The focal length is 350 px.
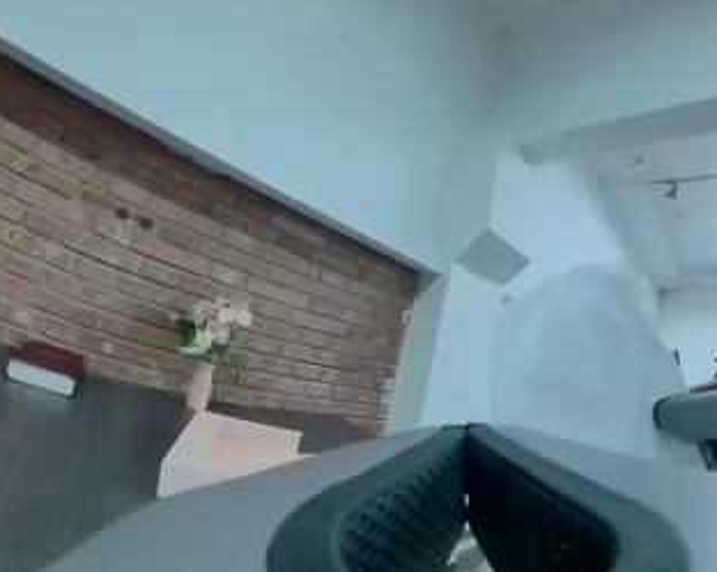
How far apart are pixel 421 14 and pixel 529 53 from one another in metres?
0.68

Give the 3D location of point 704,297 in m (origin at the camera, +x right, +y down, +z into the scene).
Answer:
(5.717, 0.292, 3.951)

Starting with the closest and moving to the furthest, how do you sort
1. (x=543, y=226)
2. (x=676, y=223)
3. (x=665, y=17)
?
1. (x=665, y=17)
2. (x=543, y=226)
3. (x=676, y=223)

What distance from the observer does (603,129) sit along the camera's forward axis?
3.757 feet

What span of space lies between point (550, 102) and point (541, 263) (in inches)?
43.03

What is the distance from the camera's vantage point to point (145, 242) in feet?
3.28

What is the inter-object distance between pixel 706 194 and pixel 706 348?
129.09 inches

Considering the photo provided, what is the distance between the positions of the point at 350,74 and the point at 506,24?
4.663ft

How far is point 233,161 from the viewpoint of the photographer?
1001 mm

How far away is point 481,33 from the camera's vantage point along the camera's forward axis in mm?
1661

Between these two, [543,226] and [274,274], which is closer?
[274,274]

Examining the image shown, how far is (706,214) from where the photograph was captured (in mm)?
2552

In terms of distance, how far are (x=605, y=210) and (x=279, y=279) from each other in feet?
11.07

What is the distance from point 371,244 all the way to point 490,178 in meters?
0.62

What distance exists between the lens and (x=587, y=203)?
263.8 cm

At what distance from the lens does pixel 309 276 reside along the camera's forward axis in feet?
4.26

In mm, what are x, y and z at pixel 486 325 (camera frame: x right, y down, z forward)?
(598, 194, 1571)

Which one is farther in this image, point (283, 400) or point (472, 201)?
point (472, 201)

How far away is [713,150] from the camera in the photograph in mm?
1819

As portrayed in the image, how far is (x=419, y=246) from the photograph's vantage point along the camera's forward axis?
1420 millimetres

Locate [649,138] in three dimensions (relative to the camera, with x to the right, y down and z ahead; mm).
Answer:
(1221, -654, 1068)

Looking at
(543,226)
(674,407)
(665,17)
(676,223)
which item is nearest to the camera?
(674,407)

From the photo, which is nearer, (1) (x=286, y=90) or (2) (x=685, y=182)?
(1) (x=286, y=90)
